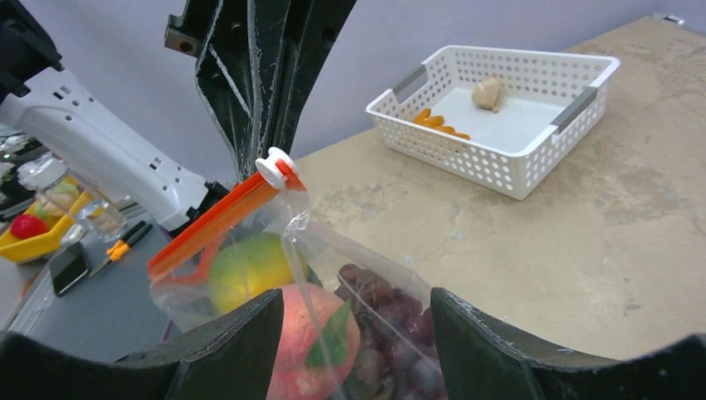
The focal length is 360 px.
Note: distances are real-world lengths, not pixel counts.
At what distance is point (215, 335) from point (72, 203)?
33.99 inches

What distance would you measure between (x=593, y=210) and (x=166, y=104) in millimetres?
705

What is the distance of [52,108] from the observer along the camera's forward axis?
1.129 ft

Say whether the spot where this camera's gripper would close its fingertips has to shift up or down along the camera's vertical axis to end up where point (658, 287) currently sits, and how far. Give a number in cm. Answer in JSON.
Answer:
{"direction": "down", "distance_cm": 4.0}

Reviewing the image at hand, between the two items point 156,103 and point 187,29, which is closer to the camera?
point 187,29

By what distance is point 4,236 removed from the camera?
1.008 meters

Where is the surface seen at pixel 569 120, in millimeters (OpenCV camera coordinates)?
(241, -96, 409)

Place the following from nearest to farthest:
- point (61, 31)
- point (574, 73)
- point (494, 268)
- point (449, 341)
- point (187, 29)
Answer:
point (449, 341) → point (187, 29) → point (494, 268) → point (574, 73) → point (61, 31)

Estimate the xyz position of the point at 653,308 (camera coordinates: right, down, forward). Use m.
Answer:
(0.263, 0.093, 0.318)

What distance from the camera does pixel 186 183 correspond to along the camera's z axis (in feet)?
1.438

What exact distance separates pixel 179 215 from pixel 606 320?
46.0 cm

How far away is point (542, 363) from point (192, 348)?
6.9 centimetres

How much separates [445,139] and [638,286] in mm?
263

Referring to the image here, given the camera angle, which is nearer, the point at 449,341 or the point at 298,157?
the point at 449,341

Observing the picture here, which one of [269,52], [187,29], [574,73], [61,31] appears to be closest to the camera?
[269,52]

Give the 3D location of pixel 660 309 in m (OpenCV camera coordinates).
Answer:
(0.267, 0.093, 0.315)

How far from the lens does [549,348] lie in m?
0.080

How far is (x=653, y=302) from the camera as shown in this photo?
0.322 metres

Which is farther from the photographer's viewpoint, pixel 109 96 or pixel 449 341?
pixel 109 96

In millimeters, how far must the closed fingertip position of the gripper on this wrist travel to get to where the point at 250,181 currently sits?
67

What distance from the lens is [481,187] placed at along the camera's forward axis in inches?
19.54

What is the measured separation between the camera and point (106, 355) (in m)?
0.539

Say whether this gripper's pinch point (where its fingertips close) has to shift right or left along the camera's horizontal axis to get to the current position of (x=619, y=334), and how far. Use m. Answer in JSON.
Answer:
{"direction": "right", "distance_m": 0.232}

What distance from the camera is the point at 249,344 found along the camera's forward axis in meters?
0.103

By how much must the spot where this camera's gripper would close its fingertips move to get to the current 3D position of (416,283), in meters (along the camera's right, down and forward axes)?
(0.068, 0.054, 0.266)

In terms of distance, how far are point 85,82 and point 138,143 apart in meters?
0.348

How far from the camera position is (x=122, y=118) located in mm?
675
